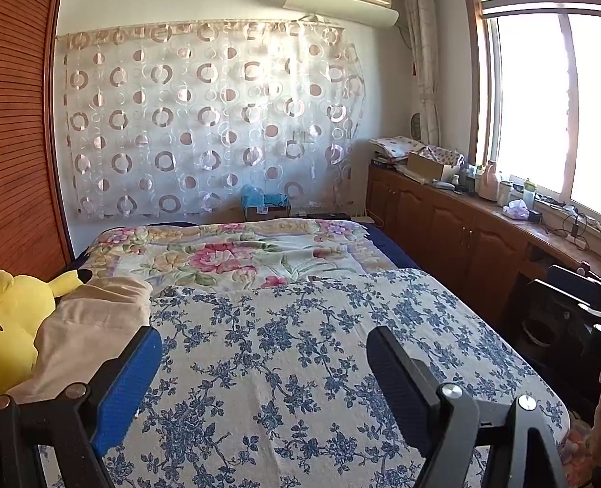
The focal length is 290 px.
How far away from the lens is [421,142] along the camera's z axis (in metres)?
2.143

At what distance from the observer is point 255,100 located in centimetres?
193.2

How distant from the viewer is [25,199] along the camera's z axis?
0.699 meters

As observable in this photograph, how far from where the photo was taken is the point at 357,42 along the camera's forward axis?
6.408 feet

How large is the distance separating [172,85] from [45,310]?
1743mm

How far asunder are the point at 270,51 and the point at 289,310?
202.2 cm

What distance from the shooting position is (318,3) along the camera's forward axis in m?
1.600

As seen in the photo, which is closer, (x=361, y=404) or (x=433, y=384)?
(x=433, y=384)

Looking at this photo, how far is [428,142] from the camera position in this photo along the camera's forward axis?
2073 millimetres

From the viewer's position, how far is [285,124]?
6.780ft

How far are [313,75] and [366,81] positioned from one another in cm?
45.7

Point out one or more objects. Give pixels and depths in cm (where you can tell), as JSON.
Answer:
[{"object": "pink-flowered quilt", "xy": [242, 258], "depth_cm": 119.9}, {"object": "beige garment", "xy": [89, 340], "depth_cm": 29.3}, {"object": "yellow plush toy", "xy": [3, 325]}, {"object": "blue-flowered sheet", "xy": [295, 392], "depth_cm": 31.4}]

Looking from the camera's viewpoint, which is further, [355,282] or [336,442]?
[355,282]

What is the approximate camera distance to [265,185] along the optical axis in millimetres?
2198

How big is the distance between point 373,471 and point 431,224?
69.52 inches

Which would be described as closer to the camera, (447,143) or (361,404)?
(361,404)

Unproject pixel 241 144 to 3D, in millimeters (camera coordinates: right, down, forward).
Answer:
(-415, -724, 2030)

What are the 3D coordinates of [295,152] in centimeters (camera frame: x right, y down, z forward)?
(-2.9, -68.9, 216.8)
